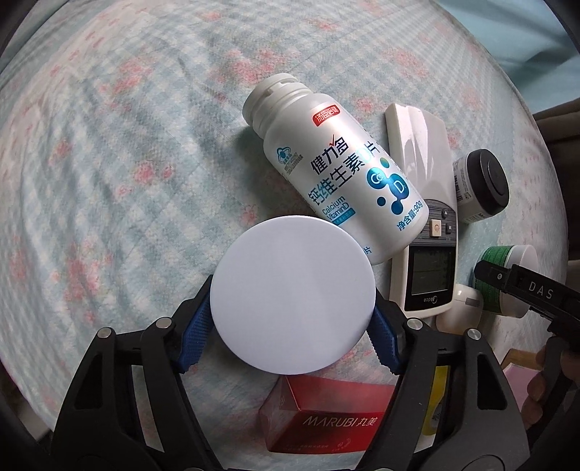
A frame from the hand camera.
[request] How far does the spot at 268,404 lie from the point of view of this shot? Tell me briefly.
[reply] Approximately 10.1 centimeters.
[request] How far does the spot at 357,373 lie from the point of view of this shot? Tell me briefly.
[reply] Approximately 11.8 centimeters.
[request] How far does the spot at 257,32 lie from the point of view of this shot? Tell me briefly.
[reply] Approximately 13.0 centimeters.
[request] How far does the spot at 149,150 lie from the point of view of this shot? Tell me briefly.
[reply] Approximately 11.0 centimeters.
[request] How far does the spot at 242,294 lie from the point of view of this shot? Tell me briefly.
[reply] Approximately 7.8 centimeters.
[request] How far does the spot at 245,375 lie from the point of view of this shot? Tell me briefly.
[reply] Approximately 10.6 centimeters.
